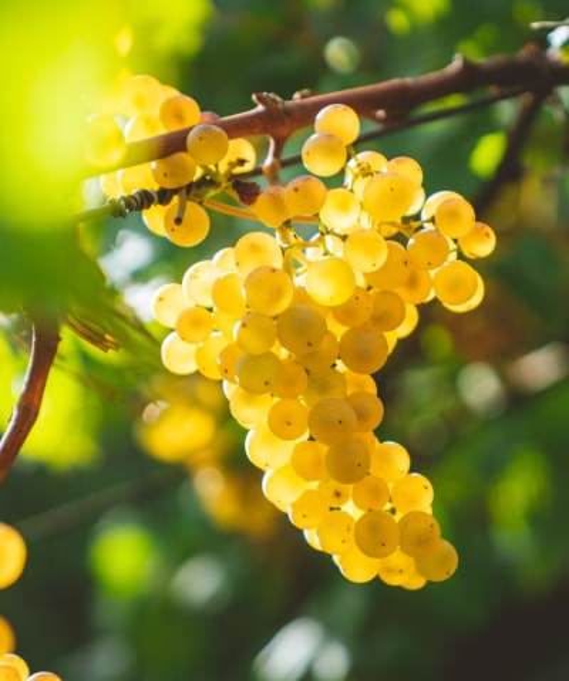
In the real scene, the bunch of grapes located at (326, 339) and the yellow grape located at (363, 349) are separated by 1.2 centimeters, point to point.
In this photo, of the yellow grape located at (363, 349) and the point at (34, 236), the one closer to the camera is the point at (34, 236).
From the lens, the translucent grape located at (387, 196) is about 37.6 centimeters away.
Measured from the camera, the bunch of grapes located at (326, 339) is 37.5 centimeters away.
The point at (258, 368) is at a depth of 35.9 centimeters.
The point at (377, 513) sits 37.4 centimeters from the camera.
